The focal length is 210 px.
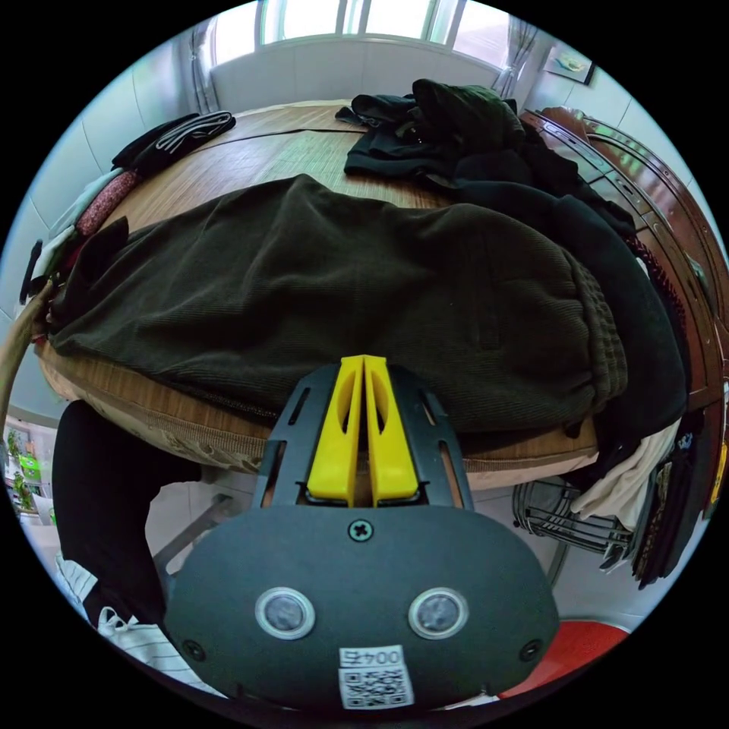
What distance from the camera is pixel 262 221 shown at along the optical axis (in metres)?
0.193

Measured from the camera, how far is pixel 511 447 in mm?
165

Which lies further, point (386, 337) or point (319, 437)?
point (386, 337)

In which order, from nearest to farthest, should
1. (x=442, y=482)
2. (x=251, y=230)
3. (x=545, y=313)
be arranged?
(x=442, y=482) < (x=545, y=313) < (x=251, y=230)

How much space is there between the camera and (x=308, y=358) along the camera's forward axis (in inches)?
6.13

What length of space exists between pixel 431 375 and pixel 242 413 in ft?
0.495

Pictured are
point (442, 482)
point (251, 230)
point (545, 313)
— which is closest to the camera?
point (442, 482)

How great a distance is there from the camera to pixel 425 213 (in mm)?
188

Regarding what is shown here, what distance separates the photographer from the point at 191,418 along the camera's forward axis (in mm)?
149

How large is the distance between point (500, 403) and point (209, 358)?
234mm

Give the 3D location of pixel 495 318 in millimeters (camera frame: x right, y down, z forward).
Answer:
(117, -47, 162)

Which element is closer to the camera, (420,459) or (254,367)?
(420,459)

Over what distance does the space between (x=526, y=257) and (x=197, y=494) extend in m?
0.988

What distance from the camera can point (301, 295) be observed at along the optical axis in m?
0.167

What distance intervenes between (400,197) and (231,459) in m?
0.399

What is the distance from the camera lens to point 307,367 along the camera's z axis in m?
0.151

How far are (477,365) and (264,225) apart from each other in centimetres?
26.2

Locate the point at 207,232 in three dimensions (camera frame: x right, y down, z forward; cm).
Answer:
(-19.4, -17.2, 18.7)

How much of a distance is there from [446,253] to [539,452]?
8.95 inches

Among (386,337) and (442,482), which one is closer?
(442,482)

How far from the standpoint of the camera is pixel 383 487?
0.060 metres

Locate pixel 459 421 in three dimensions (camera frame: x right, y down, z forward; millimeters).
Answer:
(69, 35, 140)

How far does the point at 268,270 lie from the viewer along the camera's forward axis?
0.562 ft
